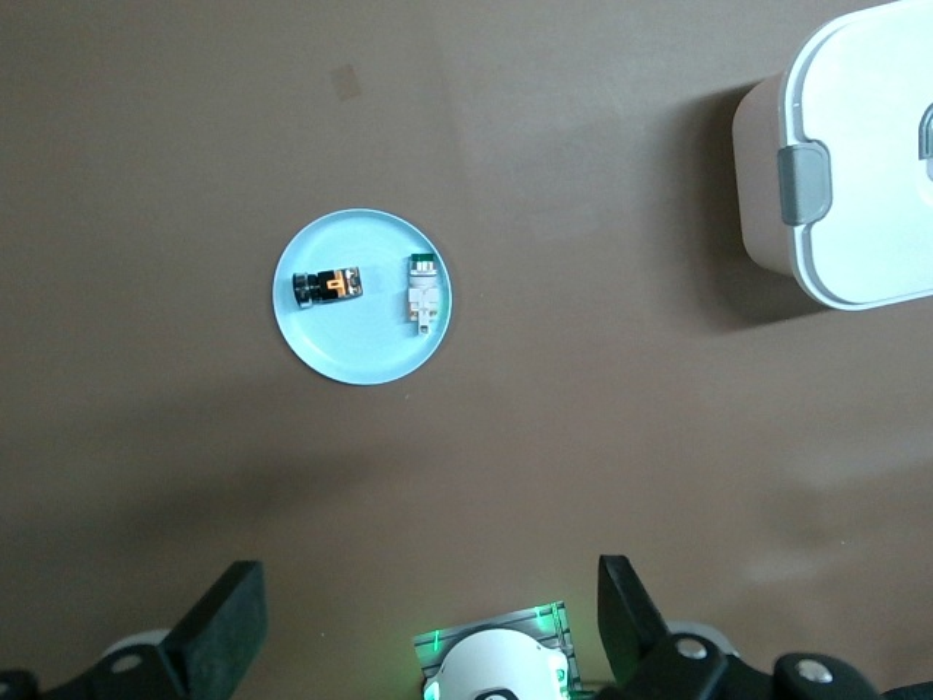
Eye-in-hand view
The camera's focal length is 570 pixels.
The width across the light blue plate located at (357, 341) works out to 7.3 inches.
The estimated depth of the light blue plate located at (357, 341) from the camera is 24.2 inches.
